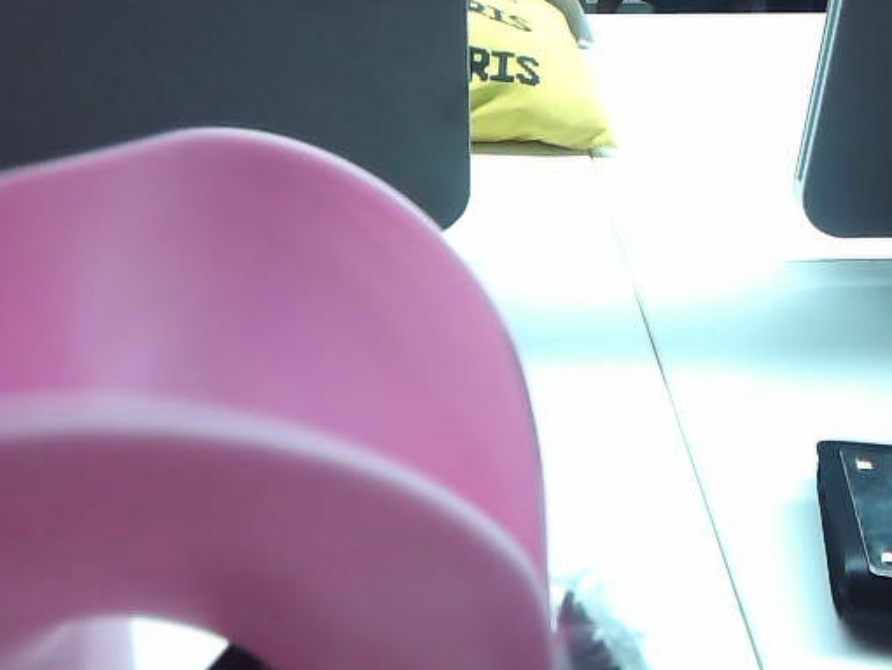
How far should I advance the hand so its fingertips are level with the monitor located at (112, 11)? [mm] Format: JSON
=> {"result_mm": 363}
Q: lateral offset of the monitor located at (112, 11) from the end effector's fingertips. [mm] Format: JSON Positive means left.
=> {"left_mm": 199}
